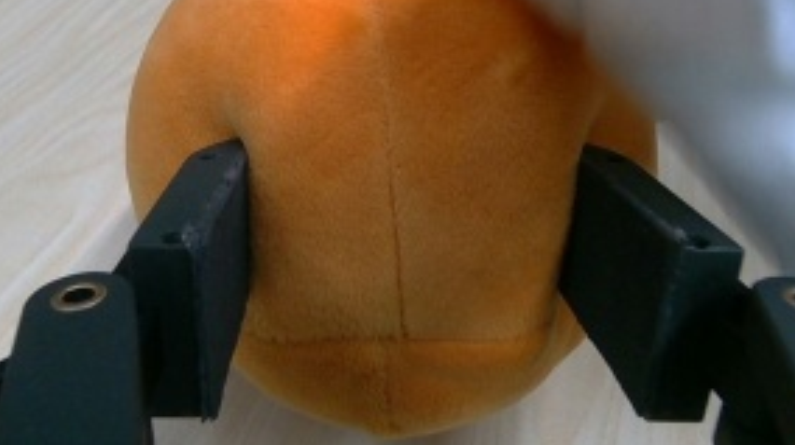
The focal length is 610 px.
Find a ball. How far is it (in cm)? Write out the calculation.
Pixel: (387, 155)
Endpoints: (253, 290), (536, 11)
Apparent span = √((536 - 253)² + (290 - 11)²) = 397 px
Actual span ≈ 5.9 cm
Distance from the camera = focal length · actual span / apparent span = 610 · 5.9 / 397 = 9.1 cm
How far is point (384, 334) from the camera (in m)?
0.090
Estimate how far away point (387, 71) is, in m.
0.085
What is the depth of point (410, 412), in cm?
9.3
